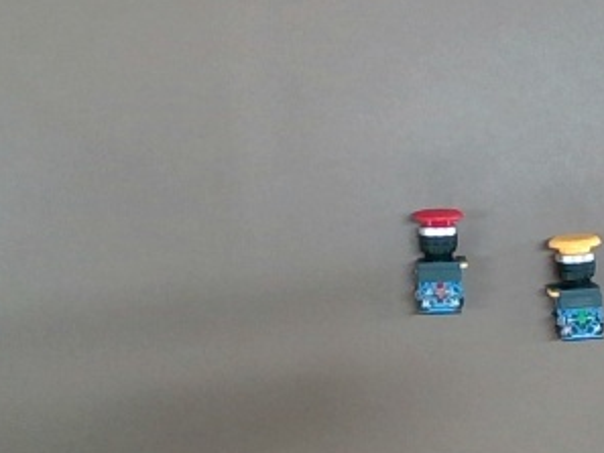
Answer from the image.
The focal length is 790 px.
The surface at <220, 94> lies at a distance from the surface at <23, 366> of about 27 centimeters.
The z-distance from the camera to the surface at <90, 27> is 63 centimeters.
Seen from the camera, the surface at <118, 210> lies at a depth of 64 centimeters.
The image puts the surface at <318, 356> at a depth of 62 centimeters.
